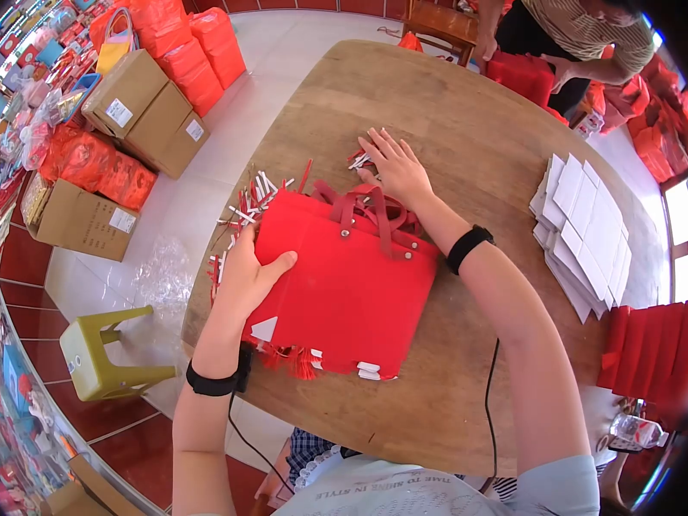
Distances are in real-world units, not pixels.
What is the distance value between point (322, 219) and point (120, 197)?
1.31 meters

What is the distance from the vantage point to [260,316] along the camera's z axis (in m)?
0.31

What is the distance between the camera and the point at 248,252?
0.913 ft

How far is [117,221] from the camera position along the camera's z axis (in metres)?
0.99

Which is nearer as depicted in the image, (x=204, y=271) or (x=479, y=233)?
(x=479, y=233)

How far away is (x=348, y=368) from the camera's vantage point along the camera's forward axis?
0.34 metres

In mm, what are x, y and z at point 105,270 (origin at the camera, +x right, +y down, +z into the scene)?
(-2812, 144, 2184)

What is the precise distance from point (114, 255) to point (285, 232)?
4.500 ft

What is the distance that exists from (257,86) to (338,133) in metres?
1.52

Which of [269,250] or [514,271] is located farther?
[269,250]

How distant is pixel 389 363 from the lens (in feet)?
1.11

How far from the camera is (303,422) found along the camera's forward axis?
325 mm

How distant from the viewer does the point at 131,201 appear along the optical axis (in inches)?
41.89

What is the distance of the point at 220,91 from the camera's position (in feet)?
4.13

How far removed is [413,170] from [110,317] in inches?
58.31

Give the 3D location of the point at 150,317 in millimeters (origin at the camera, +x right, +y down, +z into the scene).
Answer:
(-966, 299, 1049)

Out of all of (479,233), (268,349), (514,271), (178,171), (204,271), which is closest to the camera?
(514,271)

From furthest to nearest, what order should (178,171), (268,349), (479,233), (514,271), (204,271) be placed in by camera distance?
(178,171)
(204,271)
(268,349)
(479,233)
(514,271)

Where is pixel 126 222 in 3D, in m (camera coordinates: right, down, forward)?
(-1.164, -0.199, 1.058)

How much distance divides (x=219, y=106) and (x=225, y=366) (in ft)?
5.19

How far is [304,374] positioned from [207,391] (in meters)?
0.14

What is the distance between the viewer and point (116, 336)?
1.01 metres

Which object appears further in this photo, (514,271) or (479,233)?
(479,233)
